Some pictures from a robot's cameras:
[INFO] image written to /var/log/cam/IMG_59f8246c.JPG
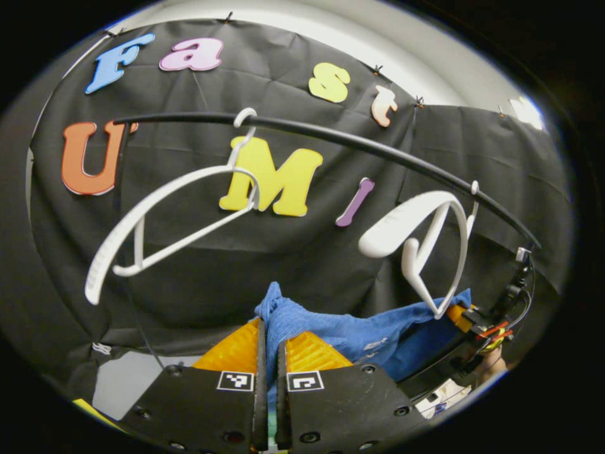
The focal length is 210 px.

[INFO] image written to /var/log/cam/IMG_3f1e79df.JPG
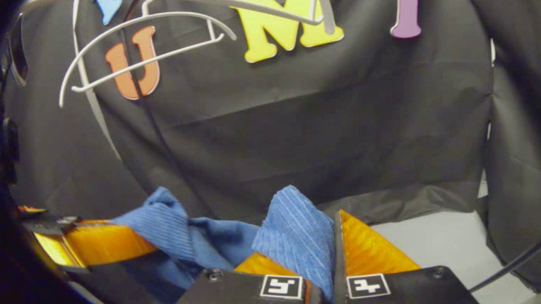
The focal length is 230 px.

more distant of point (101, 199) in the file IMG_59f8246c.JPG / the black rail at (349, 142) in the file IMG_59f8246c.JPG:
point (101, 199) in the file IMG_59f8246c.JPG
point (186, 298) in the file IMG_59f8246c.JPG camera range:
0.656 m
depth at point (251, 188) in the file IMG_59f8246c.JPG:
0.623 m
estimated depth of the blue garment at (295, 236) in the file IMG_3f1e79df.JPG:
0.097 m
